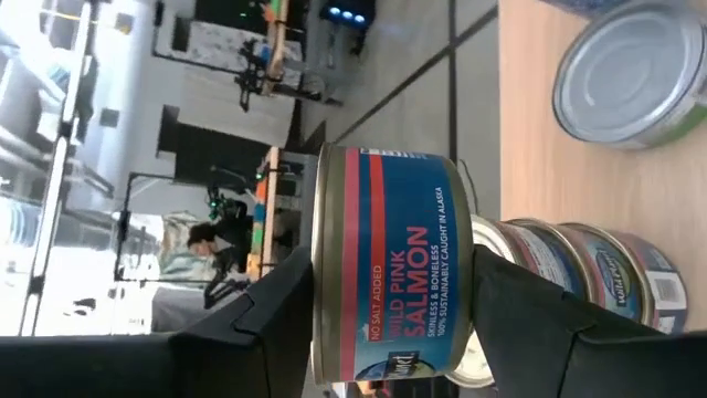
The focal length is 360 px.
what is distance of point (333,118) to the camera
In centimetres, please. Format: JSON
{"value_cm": 419.4}
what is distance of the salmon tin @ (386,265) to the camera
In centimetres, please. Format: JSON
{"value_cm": 9.1}
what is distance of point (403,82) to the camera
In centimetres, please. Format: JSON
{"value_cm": 270.6}
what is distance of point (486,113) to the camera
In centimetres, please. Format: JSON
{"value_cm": 182.1}
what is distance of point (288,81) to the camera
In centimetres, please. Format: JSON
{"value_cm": 368.7}
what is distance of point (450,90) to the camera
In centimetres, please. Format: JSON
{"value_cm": 214.5}
